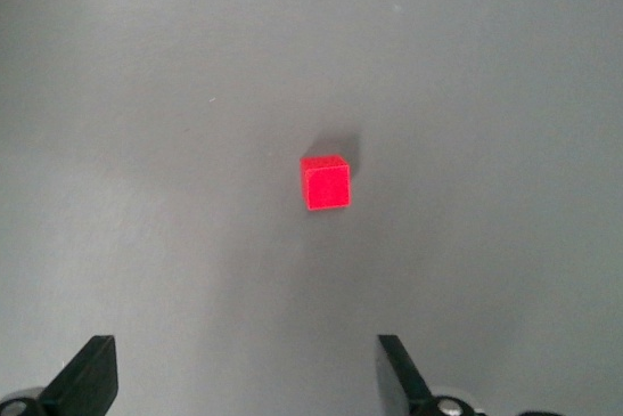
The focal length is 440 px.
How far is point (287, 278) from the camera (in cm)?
42.3
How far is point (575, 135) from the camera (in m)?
0.396
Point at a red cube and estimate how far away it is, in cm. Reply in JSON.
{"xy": [325, 173], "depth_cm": 35.1}
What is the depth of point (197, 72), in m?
0.357
